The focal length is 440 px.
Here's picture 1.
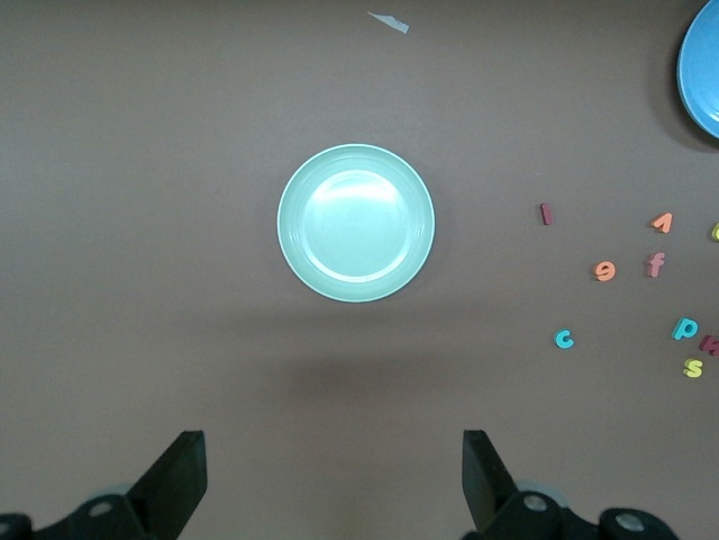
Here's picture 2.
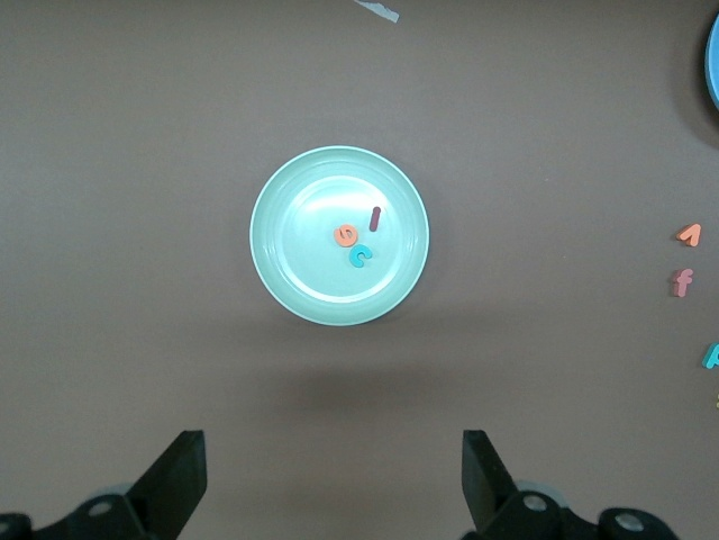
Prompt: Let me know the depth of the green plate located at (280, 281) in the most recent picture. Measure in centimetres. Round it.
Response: 49cm

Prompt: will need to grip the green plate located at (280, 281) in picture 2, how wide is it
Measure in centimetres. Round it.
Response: 20cm

